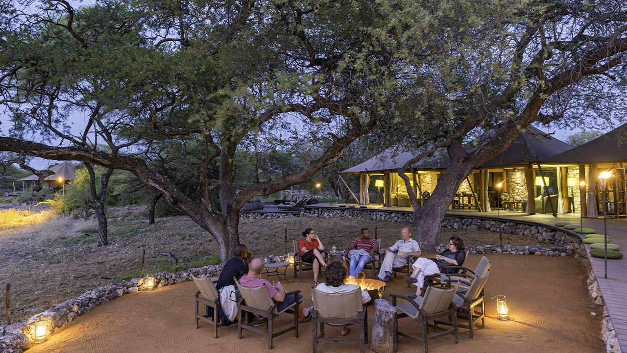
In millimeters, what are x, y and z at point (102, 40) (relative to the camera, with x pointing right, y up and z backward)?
(-5302, 3398, -9352)

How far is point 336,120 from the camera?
360 inches

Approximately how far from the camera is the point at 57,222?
65.4 feet

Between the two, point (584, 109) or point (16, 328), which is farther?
point (584, 109)

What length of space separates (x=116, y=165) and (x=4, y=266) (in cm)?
557

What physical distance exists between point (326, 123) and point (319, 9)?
2.58 meters

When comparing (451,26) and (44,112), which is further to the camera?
(44,112)

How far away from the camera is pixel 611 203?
13.8 m

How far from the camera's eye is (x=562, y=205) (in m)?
15.7

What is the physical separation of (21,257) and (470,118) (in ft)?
45.8

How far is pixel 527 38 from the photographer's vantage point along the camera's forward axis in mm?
7676

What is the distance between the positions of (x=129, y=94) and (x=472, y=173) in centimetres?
1659

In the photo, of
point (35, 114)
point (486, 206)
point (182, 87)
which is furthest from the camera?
point (486, 206)

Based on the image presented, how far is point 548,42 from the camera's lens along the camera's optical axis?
353 inches

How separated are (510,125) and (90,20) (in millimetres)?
11362

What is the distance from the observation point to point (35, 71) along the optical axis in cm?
778

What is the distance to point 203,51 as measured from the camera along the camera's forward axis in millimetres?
8172

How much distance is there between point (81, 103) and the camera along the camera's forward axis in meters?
9.62

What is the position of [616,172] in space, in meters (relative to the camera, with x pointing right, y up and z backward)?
(11.22, 0.15, -13.78)

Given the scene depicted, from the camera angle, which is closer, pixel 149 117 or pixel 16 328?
pixel 16 328

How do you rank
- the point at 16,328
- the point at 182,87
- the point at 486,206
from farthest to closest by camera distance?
the point at 486,206, the point at 182,87, the point at 16,328

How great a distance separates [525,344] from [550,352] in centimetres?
25

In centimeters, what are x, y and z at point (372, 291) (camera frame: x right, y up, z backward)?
(85, -166, -537)
